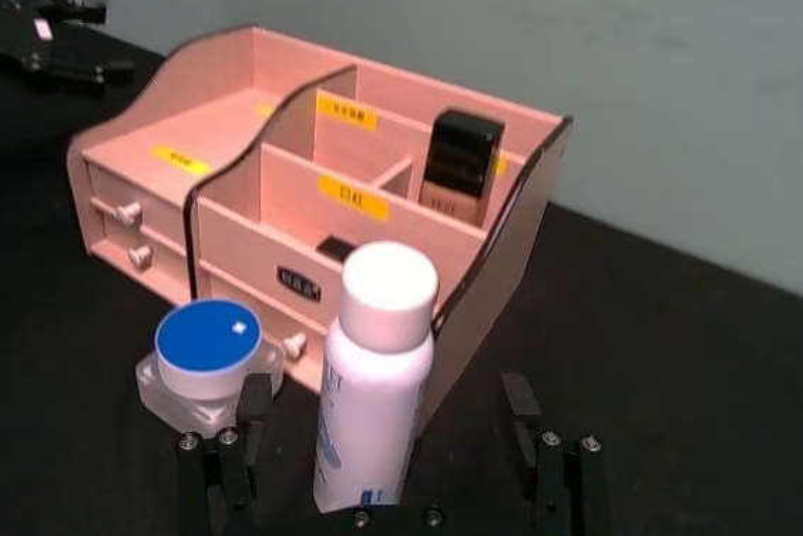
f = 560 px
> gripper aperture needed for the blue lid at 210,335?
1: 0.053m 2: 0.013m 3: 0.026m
1
